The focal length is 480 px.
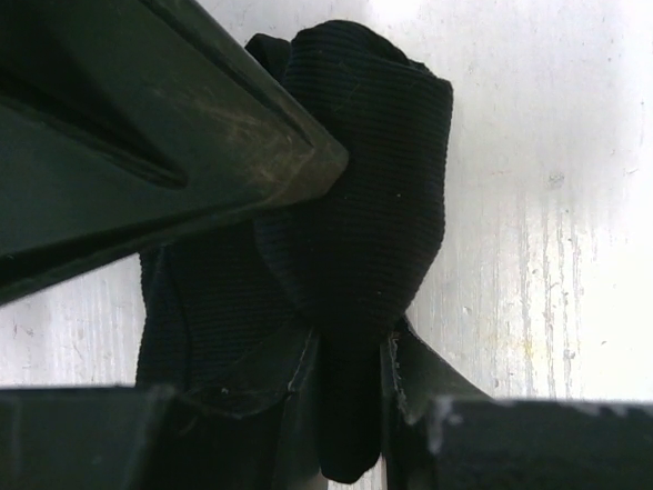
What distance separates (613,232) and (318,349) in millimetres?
98

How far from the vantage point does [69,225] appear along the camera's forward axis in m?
0.073

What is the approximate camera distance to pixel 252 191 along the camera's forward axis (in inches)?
3.47

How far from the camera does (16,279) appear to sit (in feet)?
0.229

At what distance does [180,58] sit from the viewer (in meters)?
0.071

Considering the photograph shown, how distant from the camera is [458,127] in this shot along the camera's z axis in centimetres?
14.3

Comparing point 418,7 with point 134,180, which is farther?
point 418,7

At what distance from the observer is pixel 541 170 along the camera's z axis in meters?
0.139

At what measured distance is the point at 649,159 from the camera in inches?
5.22

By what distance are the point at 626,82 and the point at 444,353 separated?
98 mm

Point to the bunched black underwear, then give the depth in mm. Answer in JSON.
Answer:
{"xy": [373, 177], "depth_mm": 104}

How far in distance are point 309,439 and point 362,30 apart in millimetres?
84

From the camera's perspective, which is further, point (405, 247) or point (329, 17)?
point (329, 17)

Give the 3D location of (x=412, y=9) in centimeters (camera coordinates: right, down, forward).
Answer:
(2.6, -7.1, 14.4)

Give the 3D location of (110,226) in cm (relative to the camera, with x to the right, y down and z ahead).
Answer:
(-3.3, -0.3, 7.7)

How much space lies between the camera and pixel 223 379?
0.082m

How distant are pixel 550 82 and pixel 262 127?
98 mm

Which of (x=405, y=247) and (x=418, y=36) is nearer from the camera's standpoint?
(x=405, y=247)
